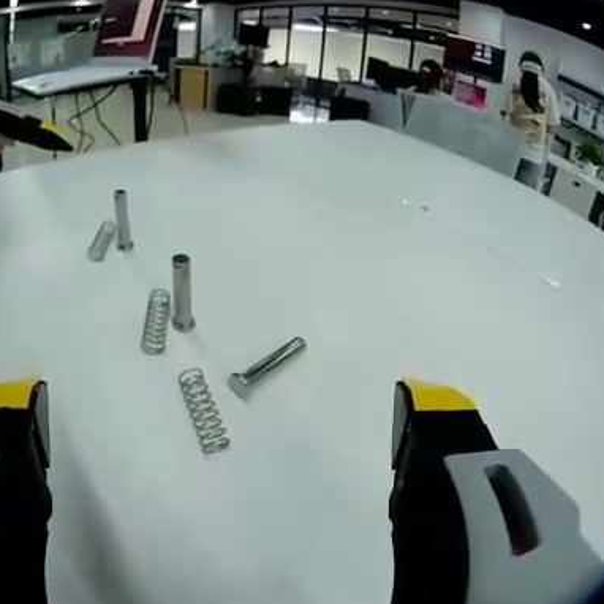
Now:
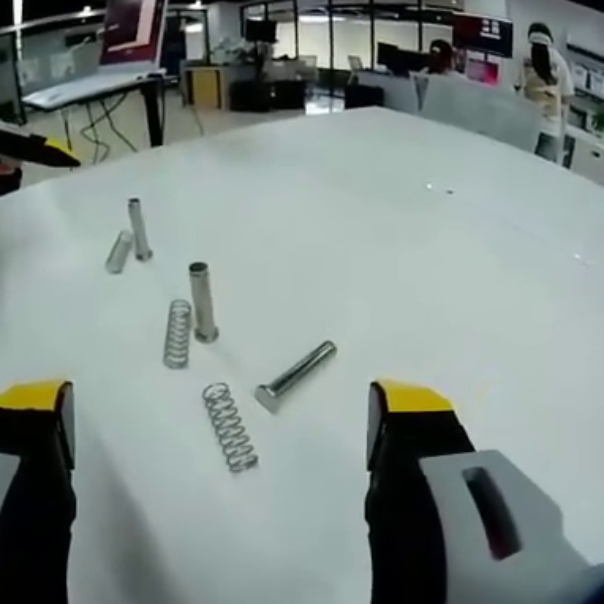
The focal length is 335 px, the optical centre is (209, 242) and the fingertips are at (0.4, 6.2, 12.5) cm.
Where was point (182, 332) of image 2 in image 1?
[161, 320]
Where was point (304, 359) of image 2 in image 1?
[275, 352]
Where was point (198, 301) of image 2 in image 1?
[178, 291]
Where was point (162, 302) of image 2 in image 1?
[141, 291]
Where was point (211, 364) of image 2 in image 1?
[187, 351]
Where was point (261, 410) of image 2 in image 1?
[233, 397]
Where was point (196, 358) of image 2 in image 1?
[173, 345]
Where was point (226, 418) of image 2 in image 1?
[201, 402]
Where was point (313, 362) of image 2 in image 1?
[283, 356]
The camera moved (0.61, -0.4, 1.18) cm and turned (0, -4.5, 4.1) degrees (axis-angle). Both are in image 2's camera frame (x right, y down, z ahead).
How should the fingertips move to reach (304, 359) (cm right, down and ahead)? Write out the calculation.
In image 1: (275, 352)
Lens distortion: too large to triangulate
Estimated depth ~ 19.1 cm
Right of the camera ~ 5.8 cm
Down from the camera ~ 7.2 cm
From the fingertips = (right, down, depth) - fingertips = (5.8, 7.2, 19.1) - (0.4, 6.2, 12.5) = (5.4, 1.0, 6.6) cm
Between the fingers? no
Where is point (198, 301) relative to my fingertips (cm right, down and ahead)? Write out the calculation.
In image 1: (178, 291)
Lens distortion: small
Corrected for the turn = (178, 291) rotated by (0, 4.5, -4.1) degrees = (208, 292)
Shift in x = 208 - 198 = 10 px
Pixels from centre = 208 - 209 = -1 px
Depth = (focal length * move right - pixels from centre * move ahead) / shift = (335 * 0.61 - (-1) * 1.18) / 10 = (204.35 - (-1.18)) / 10 = 205.53 / 10 = 20.6 cm
Right of the camera = (x - centre x) * depth / focal length = (198 - 209) * 20.6 / 335 = -0.7 cm
Down from the camera = (y - centre y) * depth / focal length = (301 - 242) * 20.6 / 335 = 3.6 cm
From the fingertips = (right, down, depth) - fingertips = (-0.7, 3.6, 20.6) - (0.4, 6.2, 12.5) = (-1.1, -2.6, 8.1) cm
Between the fingers? no
